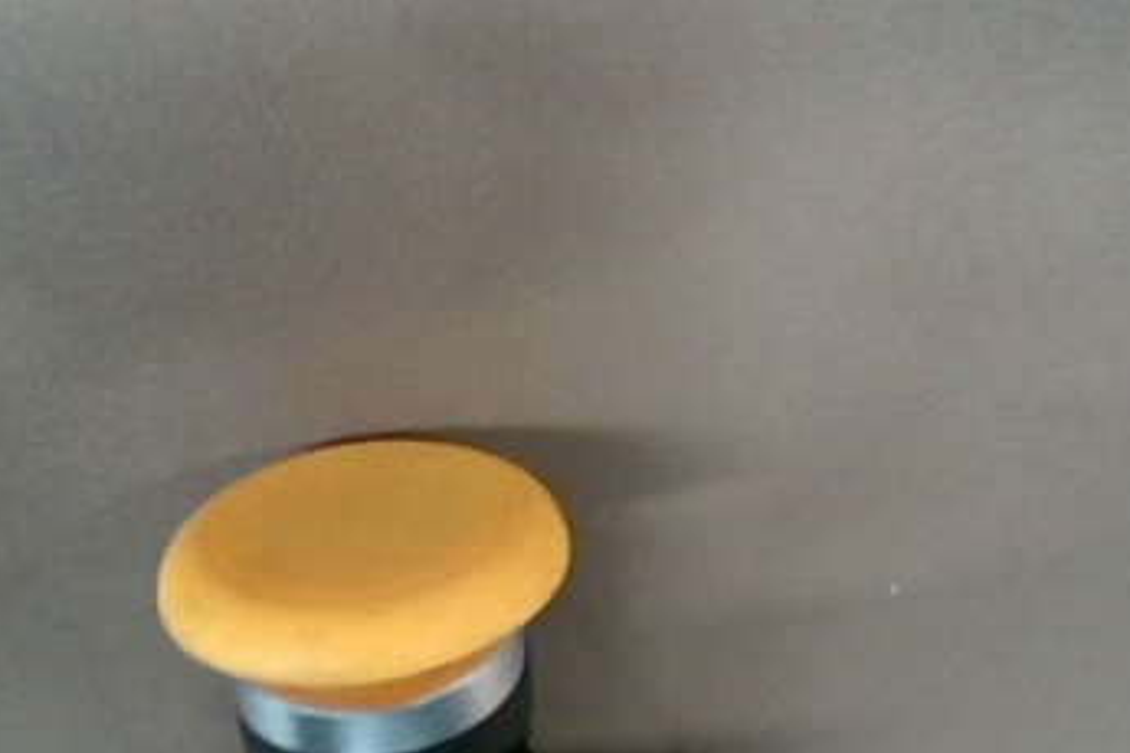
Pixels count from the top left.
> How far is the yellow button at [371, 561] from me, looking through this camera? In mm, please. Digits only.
118
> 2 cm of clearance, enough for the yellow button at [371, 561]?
no
